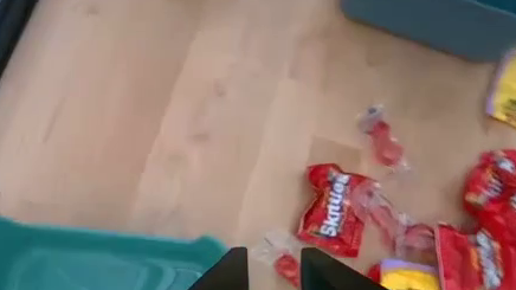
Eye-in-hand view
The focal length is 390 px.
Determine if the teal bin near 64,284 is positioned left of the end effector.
Yes
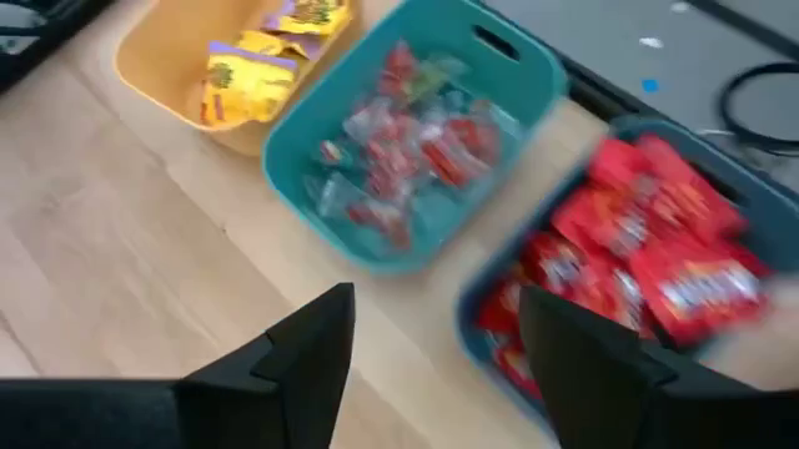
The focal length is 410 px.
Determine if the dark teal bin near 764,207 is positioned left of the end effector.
No
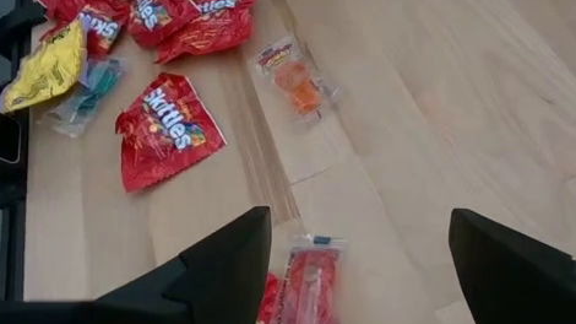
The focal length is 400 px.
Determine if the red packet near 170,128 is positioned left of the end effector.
Yes
